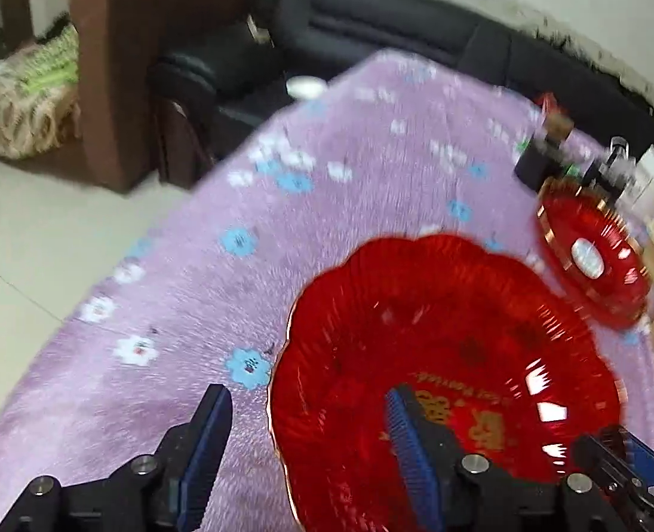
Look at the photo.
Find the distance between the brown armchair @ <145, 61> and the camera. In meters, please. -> Estimated at 0.985 m.
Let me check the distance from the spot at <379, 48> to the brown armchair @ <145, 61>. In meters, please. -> About 0.852 m, straight-line.
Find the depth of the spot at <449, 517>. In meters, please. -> 0.059 m or so.
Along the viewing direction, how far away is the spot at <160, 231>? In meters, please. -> About 0.220 m.
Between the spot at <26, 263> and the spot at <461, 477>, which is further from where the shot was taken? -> The spot at <26, 263> sits farther back.
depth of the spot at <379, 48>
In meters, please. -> That's 1.235 m.
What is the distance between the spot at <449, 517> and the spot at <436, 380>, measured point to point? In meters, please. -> Estimated: 0.136 m.
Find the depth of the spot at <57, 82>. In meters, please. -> 1.079 m from the camera.
